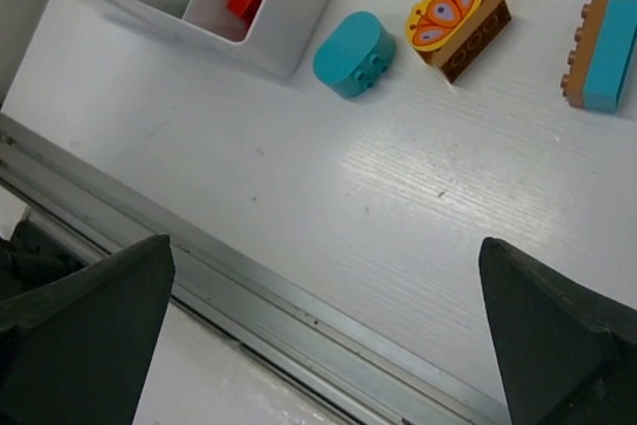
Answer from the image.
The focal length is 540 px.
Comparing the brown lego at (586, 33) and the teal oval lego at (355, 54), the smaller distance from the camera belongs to the brown lego.
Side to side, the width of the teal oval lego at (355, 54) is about 5.7 cm.
